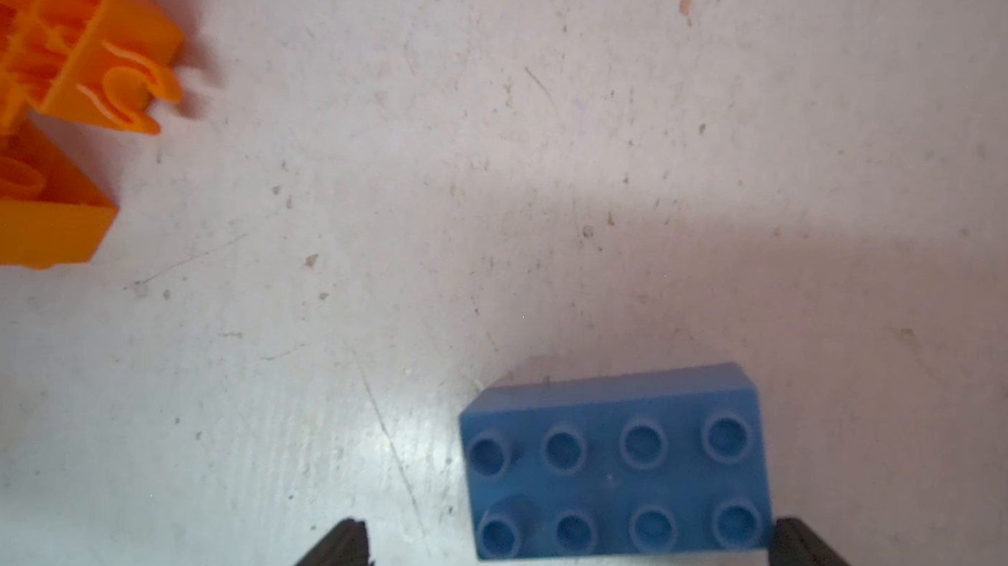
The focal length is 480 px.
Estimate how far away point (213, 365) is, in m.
0.136
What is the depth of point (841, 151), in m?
0.108
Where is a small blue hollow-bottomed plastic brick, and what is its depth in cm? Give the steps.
Location: (606, 465)
Edge pixels: (468, 484), (763, 454)
Apparent size = √((763 - 468)² + (484 - 454)²) = 297 px
Real size ≈ 6.3 cm
Depth = focal length · real size / apparent size = 480 · 6.3 / 297 = 10.2 cm
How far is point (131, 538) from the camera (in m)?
0.144
